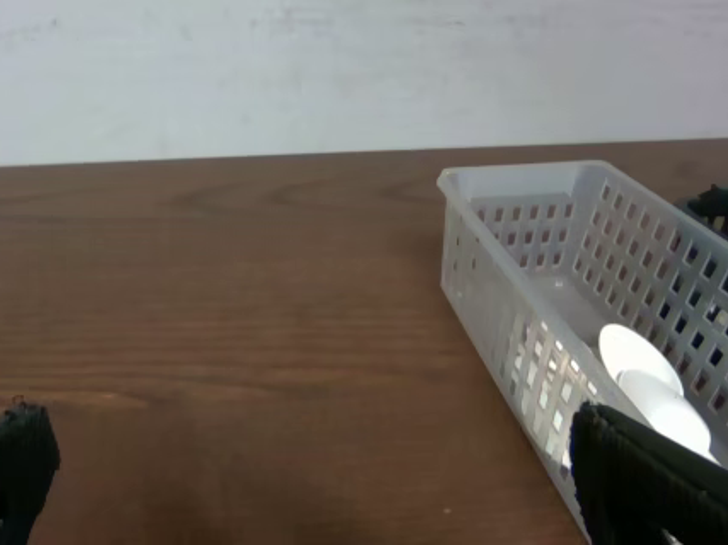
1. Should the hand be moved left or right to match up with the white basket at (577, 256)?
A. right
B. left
A
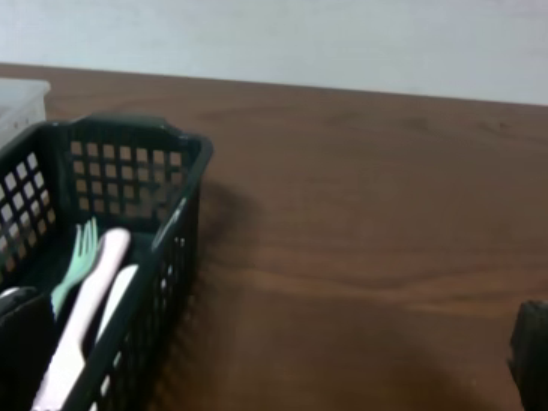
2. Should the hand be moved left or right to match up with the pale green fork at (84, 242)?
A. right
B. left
B
